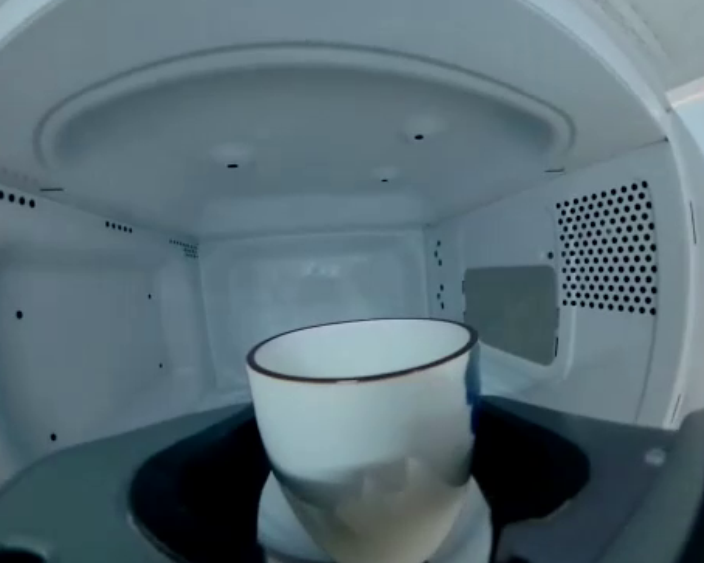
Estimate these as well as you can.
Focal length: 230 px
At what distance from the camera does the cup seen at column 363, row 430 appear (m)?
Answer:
~0.050 meters
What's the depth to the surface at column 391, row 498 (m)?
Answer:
~0.051 meters
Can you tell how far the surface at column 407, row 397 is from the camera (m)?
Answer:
~0.051 meters
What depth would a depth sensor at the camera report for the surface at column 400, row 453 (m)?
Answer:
~0.051 meters
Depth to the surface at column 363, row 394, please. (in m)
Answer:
~0.050 meters
